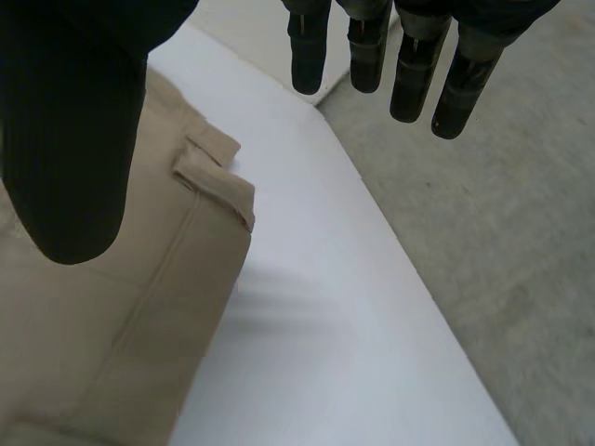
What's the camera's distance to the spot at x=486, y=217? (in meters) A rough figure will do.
0.57 m from the camera.
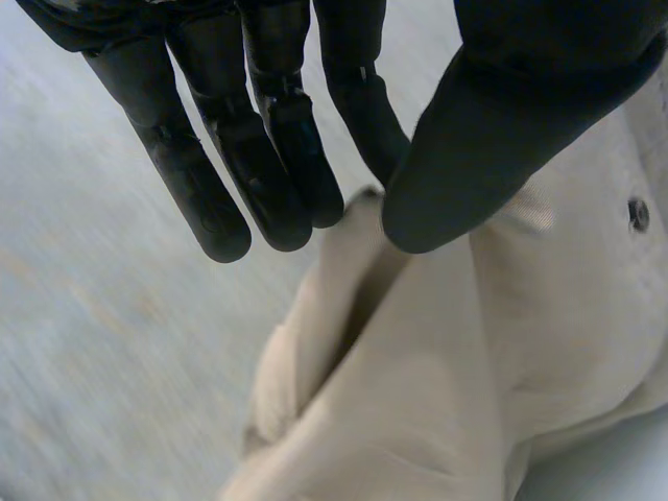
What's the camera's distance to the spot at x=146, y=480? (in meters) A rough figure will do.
0.62 m from the camera.
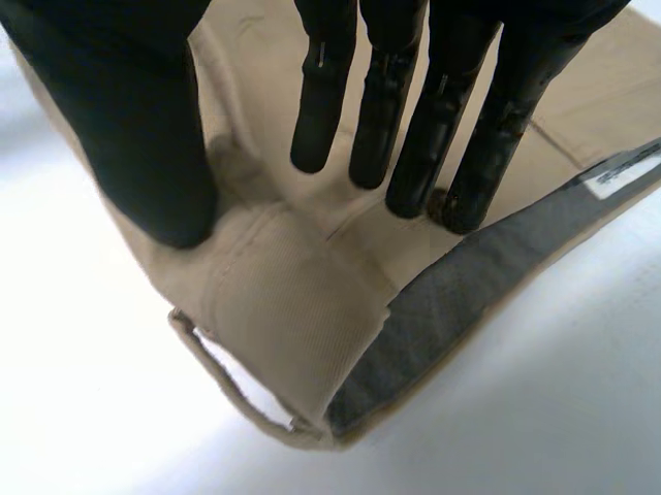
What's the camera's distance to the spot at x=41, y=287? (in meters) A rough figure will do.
0.19 m from the camera.
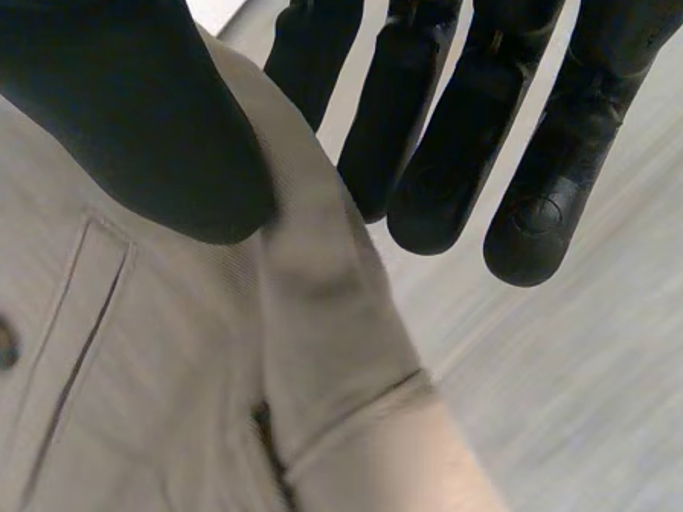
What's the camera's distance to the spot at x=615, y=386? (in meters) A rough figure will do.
0.56 m from the camera.
